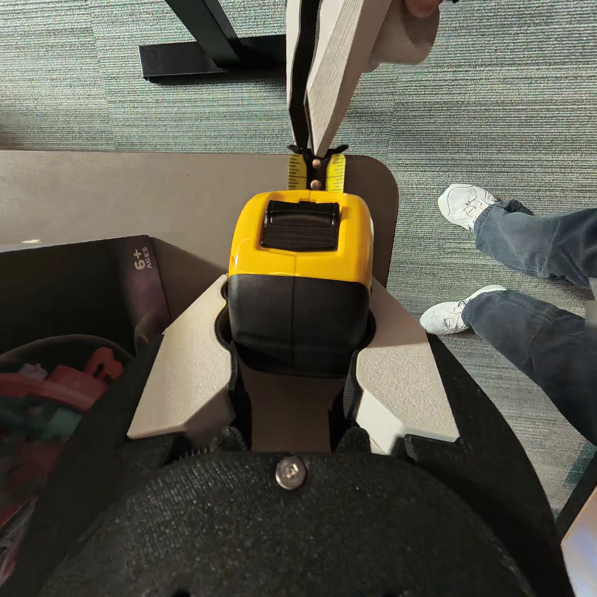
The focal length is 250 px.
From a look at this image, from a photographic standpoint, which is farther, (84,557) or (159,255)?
(159,255)

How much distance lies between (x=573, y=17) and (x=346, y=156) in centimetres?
103.3

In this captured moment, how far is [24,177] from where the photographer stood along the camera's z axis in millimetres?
160

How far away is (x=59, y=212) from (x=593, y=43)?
1177 mm

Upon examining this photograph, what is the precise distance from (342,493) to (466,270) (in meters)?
0.991

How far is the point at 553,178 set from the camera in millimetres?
734

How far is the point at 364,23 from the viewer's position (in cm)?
9.5

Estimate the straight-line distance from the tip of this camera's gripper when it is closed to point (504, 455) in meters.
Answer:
0.118

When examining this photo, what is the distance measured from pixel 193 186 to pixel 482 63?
951mm

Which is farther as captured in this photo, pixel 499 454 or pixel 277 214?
pixel 277 214

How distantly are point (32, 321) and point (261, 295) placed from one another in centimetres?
9.3

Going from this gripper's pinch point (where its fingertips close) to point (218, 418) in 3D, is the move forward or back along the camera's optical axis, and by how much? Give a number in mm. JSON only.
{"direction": "back", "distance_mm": 83}

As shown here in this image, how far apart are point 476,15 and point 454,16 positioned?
0.176 ft

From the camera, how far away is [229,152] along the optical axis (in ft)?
2.703

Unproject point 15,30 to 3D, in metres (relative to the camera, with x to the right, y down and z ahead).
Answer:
(-0.889, -0.842, 0.787)

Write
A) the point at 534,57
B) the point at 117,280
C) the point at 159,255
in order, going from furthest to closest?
the point at 534,57 > the point at 159,255 > the point at 117,280

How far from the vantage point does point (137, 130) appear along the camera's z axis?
837 mm

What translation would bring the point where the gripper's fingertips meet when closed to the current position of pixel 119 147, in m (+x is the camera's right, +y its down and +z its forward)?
(-0.616, -0.506, 0.710)

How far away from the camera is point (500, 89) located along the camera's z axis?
0.687 m

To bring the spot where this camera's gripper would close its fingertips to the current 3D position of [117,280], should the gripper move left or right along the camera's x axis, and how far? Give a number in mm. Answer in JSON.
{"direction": "left", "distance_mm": 98}

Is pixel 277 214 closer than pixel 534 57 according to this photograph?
Yes

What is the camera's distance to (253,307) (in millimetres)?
86

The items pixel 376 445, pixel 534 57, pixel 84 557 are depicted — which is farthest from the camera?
pixel 534 57

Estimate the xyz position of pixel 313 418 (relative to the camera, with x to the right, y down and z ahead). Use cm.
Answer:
(1.2, 9.1, 19.1)

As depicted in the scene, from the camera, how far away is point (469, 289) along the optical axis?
2.852ft

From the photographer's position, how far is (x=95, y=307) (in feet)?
0.406

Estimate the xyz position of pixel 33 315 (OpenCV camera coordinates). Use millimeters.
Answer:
(-104, 7, 98)
